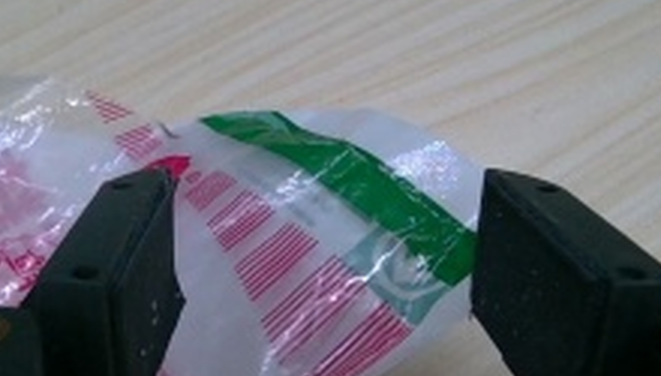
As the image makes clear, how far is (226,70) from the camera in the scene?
0.20 m

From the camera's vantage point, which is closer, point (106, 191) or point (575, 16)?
point (106, 191)

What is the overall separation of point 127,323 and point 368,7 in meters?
0.17

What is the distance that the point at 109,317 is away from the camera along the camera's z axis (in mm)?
74

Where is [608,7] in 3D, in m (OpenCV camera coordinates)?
(0.088, -0.057, 0.216)

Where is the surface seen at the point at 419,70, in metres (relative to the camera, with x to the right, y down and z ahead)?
(0.026, -0.035, 0.202)

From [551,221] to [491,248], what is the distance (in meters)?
0.02

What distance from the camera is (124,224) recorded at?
0.09m

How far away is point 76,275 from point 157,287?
18 mm

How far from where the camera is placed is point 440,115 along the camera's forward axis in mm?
191

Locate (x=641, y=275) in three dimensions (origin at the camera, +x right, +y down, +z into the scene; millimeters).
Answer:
(37, 10, 79)

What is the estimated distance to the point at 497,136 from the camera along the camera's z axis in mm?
187

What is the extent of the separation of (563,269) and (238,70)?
0.14 meters

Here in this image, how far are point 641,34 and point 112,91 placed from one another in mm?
163

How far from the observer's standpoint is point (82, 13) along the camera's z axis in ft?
0.72

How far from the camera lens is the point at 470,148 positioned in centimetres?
18.4

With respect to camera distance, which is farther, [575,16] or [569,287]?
[575,16]

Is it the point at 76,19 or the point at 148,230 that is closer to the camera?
the point at 148,230

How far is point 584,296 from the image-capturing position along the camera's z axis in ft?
0.26

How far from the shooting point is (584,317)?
8.0 cm

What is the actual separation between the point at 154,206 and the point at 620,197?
0.13 meters
